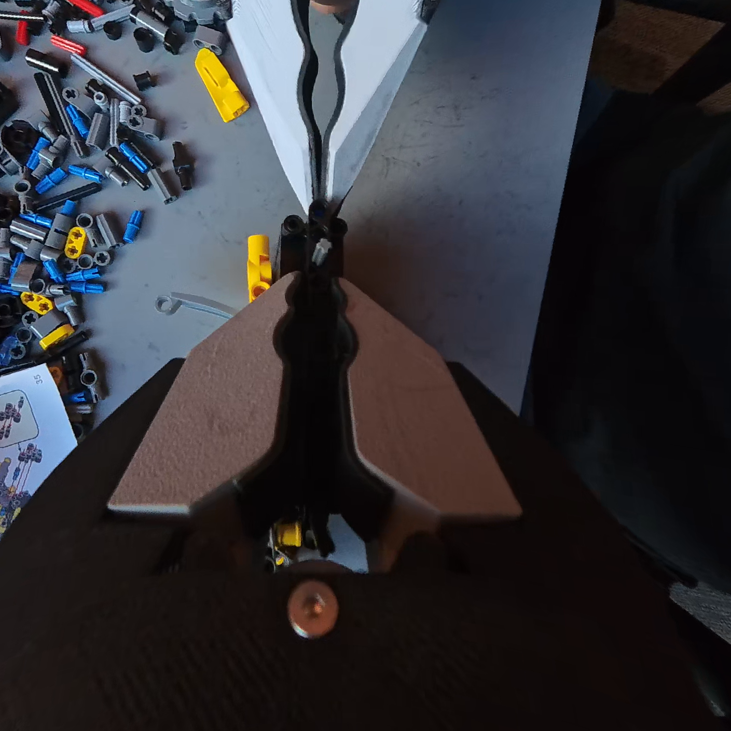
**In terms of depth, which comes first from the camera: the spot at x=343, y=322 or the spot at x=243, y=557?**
spot at x=243, y=557

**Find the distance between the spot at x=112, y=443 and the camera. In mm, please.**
72

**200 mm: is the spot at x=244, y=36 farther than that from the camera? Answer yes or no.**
no

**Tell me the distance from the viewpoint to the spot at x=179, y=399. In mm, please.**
82

